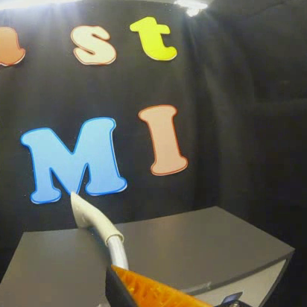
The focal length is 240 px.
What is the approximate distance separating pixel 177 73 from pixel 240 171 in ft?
1.67

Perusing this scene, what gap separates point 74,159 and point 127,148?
198mm

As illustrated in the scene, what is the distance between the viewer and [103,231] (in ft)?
1.31

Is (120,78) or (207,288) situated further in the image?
(120,78)

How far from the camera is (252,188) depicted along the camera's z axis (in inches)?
37.07

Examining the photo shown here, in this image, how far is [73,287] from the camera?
0.976 ft

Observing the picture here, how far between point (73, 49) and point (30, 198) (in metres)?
0.67

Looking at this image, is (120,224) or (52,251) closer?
(52,251)

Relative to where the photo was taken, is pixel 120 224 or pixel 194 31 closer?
pixel 120 224

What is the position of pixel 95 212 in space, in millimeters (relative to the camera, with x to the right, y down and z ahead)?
(-115, 141, 482)

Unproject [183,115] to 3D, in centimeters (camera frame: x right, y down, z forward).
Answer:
(13.0, -17.2, 97.9)

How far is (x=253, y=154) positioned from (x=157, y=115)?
0.42m

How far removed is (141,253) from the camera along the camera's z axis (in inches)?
16.40

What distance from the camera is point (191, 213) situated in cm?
61.4

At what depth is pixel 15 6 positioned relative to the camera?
2.532ft

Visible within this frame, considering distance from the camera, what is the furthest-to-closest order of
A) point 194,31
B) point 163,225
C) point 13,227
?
point 194,31 > point 13,227 > point 163,225

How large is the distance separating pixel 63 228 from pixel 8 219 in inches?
8.00

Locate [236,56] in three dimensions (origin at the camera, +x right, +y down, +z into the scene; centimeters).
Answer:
(39.7, -44.7, 91.6)

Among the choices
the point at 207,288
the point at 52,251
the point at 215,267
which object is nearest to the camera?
the point at 207,288

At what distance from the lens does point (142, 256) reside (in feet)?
1.32

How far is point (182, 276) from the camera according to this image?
0.34 metres

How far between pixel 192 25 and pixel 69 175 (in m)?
0.95

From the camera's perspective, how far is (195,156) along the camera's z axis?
0.99 metres
